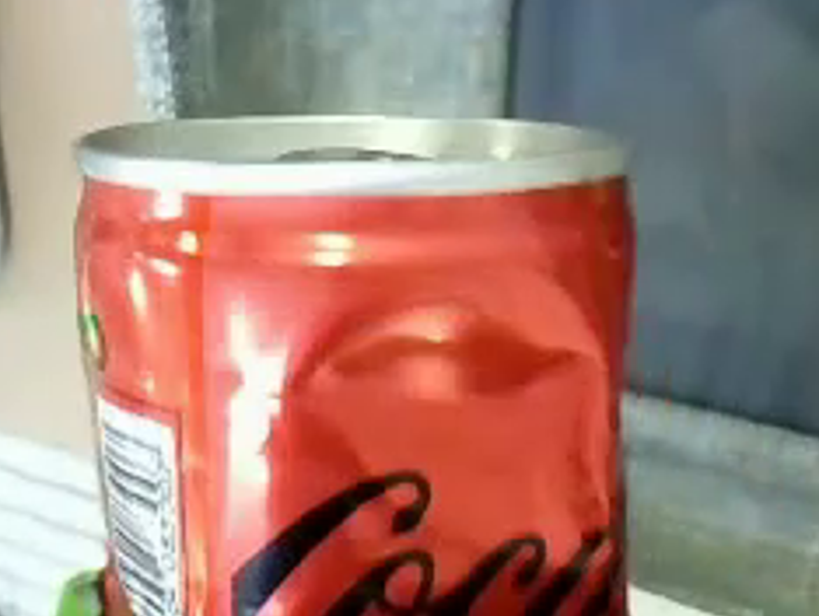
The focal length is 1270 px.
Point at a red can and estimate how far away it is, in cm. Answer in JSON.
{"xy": [358, 316], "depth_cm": 9.5}
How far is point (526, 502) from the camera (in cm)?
10.1
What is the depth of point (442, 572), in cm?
10.1
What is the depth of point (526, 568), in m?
0.103
